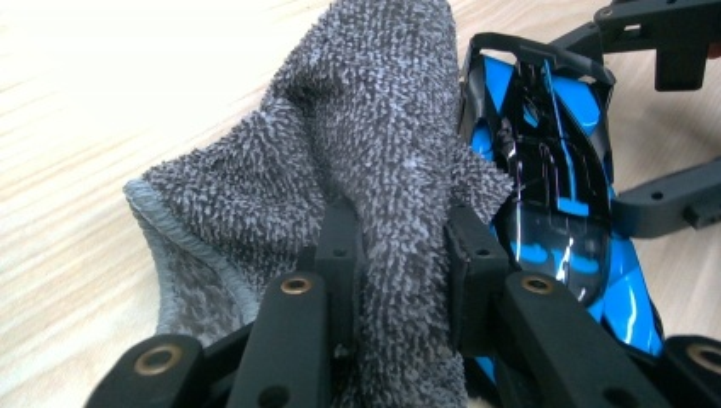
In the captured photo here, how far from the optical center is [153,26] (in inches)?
6.96

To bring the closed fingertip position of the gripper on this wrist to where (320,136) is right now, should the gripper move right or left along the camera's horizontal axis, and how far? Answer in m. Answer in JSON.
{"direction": "left", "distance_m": 0.021}

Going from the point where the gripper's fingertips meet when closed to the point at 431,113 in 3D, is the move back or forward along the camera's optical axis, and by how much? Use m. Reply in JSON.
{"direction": "back", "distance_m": 0.020}

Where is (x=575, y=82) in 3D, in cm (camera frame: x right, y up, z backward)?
(9.6, 5.5, -16.5)

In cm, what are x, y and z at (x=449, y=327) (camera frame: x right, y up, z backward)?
(1.9, -2.6, -7.7)

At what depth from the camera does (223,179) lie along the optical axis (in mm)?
102

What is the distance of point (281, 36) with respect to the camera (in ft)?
0.620

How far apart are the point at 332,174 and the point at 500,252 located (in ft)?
0.153

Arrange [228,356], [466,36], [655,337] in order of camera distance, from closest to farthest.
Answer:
[228,356], [655,337], [466,36]

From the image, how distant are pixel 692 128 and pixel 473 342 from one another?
22.8 cm

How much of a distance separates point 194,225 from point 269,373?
0.059 m

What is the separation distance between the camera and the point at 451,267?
77 mm

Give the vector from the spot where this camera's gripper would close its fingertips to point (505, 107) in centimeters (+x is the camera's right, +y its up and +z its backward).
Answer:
(4.9, 4.7, -3.6)

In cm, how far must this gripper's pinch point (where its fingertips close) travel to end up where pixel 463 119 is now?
6.7

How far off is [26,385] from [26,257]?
4.0cm

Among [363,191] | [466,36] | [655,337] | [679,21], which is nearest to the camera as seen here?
[363,191]

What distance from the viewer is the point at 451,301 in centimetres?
7.7

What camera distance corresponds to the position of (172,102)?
6.19 inches

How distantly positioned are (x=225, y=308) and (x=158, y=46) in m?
0.136

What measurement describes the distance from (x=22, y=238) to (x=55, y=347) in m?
0.040

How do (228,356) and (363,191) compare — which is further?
(363,191)

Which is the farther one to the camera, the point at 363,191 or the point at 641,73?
the point at 641,73

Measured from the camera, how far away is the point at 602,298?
4.74 inches

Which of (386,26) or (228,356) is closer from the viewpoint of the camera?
(228,356)

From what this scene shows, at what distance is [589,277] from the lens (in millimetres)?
122

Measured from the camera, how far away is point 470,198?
10.1 centimetres

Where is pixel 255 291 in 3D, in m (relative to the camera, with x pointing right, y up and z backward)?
(-0.029, -0.025, -0.104)
